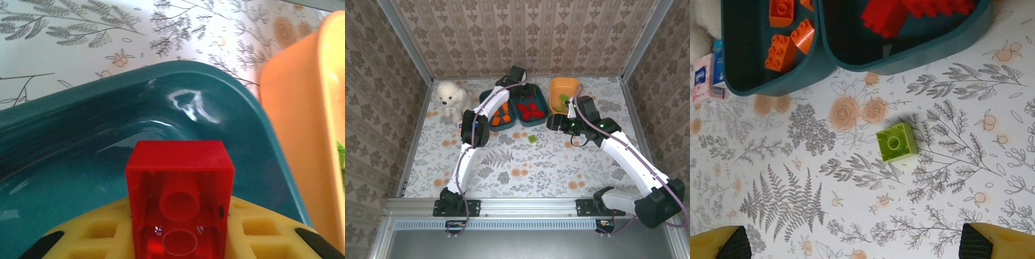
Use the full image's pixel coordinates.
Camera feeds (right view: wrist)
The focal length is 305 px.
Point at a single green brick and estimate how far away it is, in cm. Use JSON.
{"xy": [897, 142], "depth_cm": 30.4}
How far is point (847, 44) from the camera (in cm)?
32.6
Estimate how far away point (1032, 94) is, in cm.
25.6
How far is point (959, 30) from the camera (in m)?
0.23
